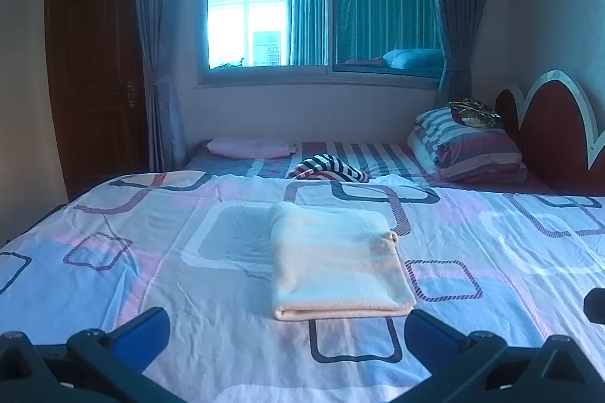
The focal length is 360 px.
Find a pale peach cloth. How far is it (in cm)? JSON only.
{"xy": [337, 265], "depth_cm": 49.3}
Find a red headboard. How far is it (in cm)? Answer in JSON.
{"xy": [565, 138], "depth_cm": 135.5}
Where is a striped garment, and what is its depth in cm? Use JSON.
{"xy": [329, 167], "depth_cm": 130.5}
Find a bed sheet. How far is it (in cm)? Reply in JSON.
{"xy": [104, 285], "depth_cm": 47.2}
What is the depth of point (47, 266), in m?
0.49
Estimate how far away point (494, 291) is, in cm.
46.8
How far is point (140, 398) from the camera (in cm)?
6.4
